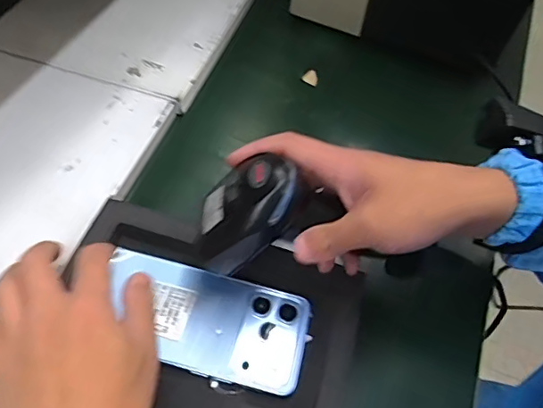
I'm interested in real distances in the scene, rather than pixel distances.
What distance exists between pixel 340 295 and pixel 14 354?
9.81 inches

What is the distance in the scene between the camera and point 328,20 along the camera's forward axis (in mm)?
608

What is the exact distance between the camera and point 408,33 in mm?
572

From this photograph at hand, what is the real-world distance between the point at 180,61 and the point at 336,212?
0.302 m

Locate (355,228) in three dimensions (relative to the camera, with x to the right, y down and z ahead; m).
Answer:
(0.053, 0.015, 0.319)

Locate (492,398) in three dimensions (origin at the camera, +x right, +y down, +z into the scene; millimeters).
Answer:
(224, 196, 514)

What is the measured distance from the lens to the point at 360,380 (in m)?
0.400

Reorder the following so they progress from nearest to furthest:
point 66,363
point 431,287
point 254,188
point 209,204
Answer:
point 66,363, point 254,188, point 209,204, point 431,287

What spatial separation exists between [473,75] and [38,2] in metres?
0.541

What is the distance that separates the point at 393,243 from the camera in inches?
12.36

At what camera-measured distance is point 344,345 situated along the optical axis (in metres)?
0.409

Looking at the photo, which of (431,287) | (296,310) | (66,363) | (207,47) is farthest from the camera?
(207,47)

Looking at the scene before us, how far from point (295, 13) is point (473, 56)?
220 millimetres

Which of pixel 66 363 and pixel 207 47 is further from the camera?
pixel 207 47

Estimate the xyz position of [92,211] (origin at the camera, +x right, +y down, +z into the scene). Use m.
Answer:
(-0.149, 0.006, 0.416)

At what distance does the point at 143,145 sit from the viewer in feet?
1.560

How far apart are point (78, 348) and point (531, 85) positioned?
1907mm

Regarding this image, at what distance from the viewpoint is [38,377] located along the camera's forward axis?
0.889ft

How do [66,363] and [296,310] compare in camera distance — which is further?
[296,310]

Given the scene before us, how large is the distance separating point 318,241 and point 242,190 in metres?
0.061

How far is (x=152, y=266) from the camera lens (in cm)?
39.8

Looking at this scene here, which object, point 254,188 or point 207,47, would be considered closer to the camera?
point 254,188

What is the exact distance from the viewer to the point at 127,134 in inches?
18.85
